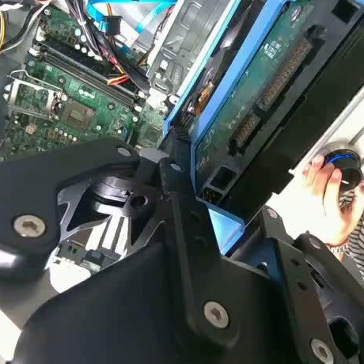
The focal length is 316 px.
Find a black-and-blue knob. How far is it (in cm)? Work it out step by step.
Position in the image: (343, 168)
Opposite edges: (335, 149), (357, 185)
Apparent size = √((357 − 335)² + (185 − 149)²) = 42 px
Physical size ≈ 6.4 cm
Distance = focal length × physical size ÷ apparent size = 316 × 6.4 ÷ 42 = 48.2 cm
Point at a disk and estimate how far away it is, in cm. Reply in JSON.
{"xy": [267, 93], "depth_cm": 10.8}
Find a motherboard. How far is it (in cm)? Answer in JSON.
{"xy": [68, 109], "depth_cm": 45.7}
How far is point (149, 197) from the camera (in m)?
0.107
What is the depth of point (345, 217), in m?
0.508
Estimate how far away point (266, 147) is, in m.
0.114
